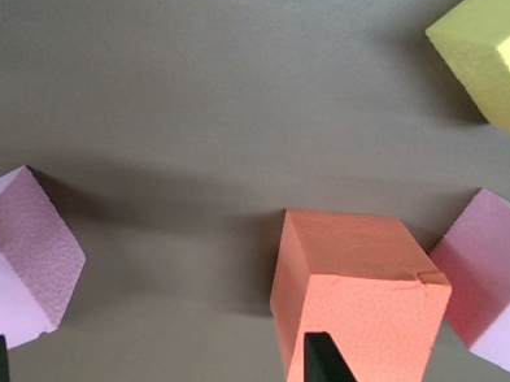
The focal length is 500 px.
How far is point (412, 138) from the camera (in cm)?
24.4
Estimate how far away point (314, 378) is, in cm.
13.4
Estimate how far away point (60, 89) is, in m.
0.239
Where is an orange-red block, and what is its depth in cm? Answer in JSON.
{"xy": [357, 294], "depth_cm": 20.5}
